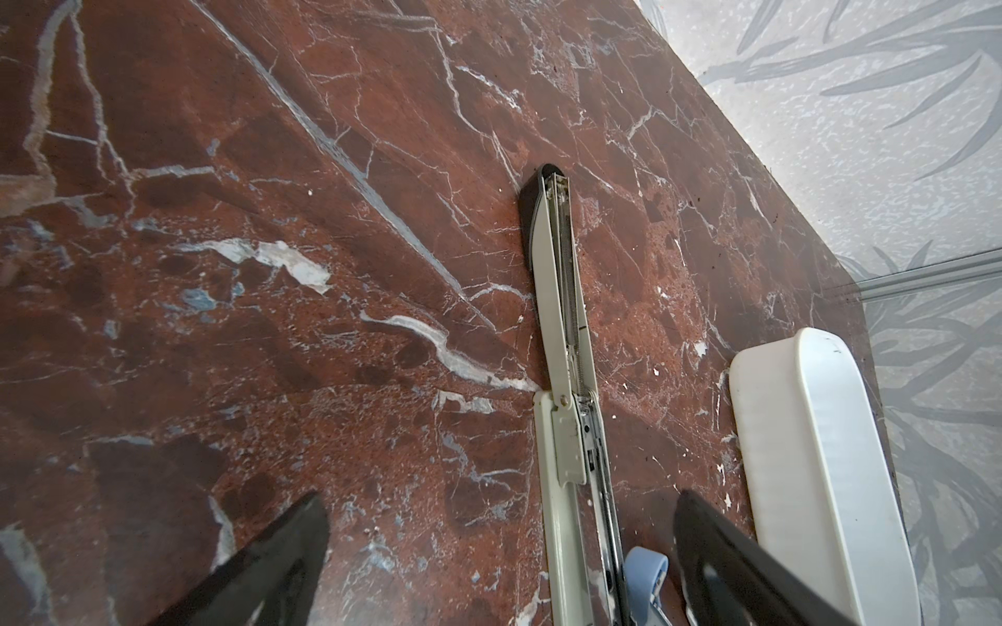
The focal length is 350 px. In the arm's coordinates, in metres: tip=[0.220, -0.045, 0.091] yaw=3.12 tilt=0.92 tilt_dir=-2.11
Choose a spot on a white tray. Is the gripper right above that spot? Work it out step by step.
White tray: at (826, 516)
Going straight down, the gripper lands at: (394, 477)
Error right in the picture ≈ 0.305 m
Error up in the picture ≈ -0.039 m
Picture right, in the arm's axes = (cos(yaw), sin(yaw)) = (cos(3.12), sin(3.12)) = (-1.000, 0.022)
Picture up, in the arm's axes = (-sin(yaw), cos(yaw)) = (-0.022, -1.000)
Move = error right · picture right + error up · picture up = 0.305 · (-1.000, 0.022) + (-0.039) · (-0.022, -1.000) = (-0.304, 0.046) m
Target = tip + move = (0.220, -0.045) + (-0.304, 0.046) = (-0.084, 0.001) m
Length of the move = √((-0.304)² + 0.046²) = 0.307 m
Lined up (within 0.02 m)? 0.307 ≥ 0.02, so no
